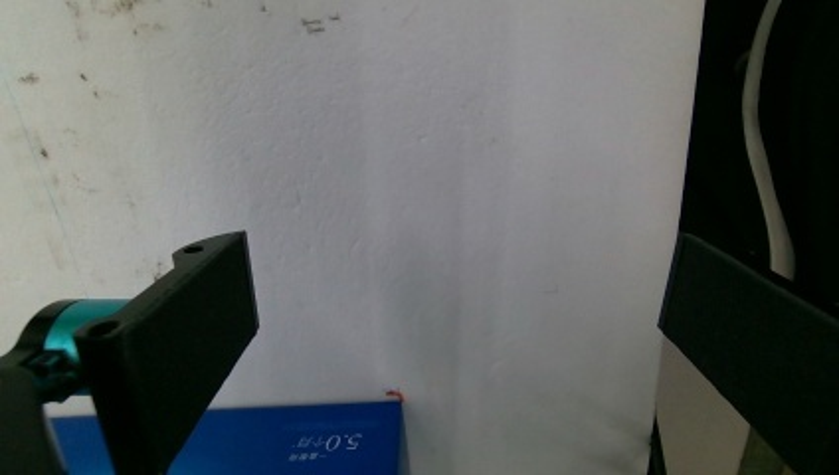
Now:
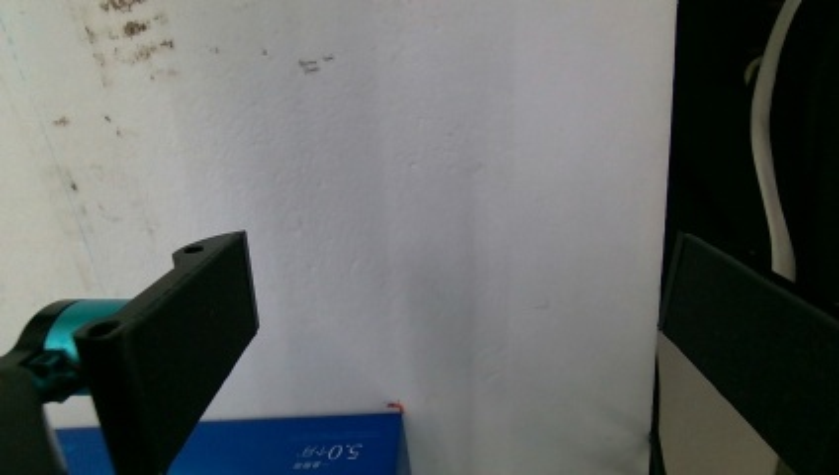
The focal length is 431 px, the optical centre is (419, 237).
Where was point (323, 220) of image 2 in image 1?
[324, 196]
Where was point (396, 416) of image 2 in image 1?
[396, 405]
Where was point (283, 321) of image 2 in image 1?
[278, 304]
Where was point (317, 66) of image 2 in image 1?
[322, 26]
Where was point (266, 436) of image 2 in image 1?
[257, 426]
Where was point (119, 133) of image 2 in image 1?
[97, 94]
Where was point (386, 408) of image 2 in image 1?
[385, 396]
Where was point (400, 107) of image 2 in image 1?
[411, 75]
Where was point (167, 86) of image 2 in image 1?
[152, 42]
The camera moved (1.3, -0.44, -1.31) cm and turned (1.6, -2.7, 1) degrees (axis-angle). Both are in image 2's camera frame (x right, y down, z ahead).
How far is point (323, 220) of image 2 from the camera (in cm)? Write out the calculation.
In image 1: (324, 196)
Lens distortion: small
Without the rotation = (324, 196) rotated by (-1.6, 2.7, -1) degrees = (345, 210)
Disparity in x = 345 − 323 = 22 px
Pixels from centre = 345 − 419 = -74 px
Depth = (focal length × move right − pixels from centre × move ahead) / disparity = (431 × 1.3 − (-74) × (-1.31)) / 22 = (560.3 − 96.94) / 22 = 463.36 / 22 = 21.1 cm
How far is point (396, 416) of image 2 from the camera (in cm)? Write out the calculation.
In image 1: (396, 405)
Lens distortion: small
Without the rotation = (396, 405) rotated by (-1.6, 2.7, -1) degrees = (419, 419)
Disparity in x = 419 − 396 = 23 px
Pixels from centre = 419 − 419 = 0 px
Depth = (focal length × move right − pixels from centre × move ahead) / disparity = (431 × 1.3 − 0 × (-1.31)) / 23 = (560.3 − 0) / 23 = 560.3 / 23 = 24.4 cm
